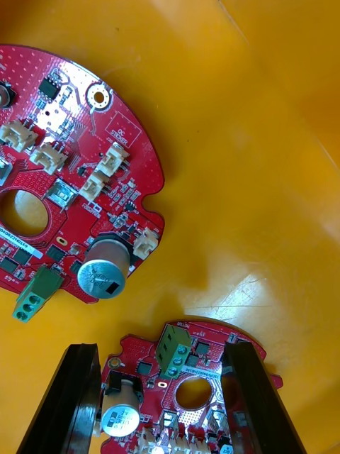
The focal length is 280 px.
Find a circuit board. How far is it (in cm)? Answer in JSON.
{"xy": [88, 163], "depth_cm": 9.2}
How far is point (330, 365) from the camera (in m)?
0.144
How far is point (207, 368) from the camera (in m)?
0.131
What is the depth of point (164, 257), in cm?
11.8
